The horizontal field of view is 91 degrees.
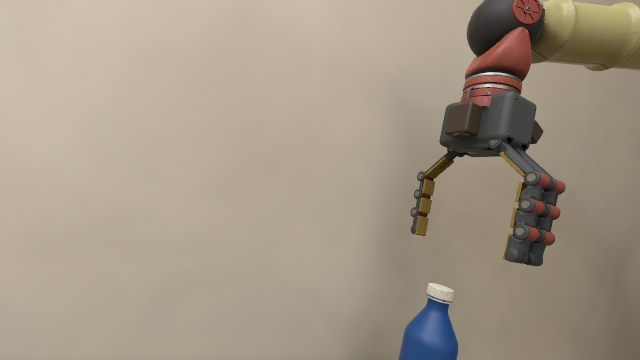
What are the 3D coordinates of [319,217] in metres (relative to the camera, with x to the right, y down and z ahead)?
(-0.001, 0.057, 0.480)

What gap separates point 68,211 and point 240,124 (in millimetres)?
217

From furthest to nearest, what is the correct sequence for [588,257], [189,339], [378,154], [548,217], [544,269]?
1. [588,257]
2. [544,269]
3. [378,154]
4. [189,339]
5. [548,217]

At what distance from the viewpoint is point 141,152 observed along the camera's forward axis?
37.5cm

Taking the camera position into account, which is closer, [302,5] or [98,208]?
[98,208]

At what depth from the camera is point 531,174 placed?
0.298 metres

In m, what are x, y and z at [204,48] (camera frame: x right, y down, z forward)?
(-0.147, -0.167, 0.400)

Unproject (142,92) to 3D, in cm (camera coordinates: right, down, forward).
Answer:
(-21.1, -10.4, 37.3)

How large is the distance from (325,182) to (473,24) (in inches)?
11.11

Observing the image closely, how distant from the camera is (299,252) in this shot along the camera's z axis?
468mm

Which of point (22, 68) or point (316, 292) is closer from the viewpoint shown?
point (22, 68)

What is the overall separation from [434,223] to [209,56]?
46.3 cm

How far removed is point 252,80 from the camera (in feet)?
1.403

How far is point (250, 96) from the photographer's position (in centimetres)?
42.7

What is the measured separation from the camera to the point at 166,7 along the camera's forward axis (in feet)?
1.245

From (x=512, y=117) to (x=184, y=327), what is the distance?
18.24 inches

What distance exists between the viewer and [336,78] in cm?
48.2

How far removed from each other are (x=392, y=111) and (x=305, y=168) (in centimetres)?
18.6

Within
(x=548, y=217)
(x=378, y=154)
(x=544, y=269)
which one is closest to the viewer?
(x=548, y=217)

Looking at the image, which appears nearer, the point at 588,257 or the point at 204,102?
the point at 204,102

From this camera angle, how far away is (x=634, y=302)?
94.4 cm

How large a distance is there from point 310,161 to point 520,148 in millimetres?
266

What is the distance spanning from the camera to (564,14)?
0.361 m
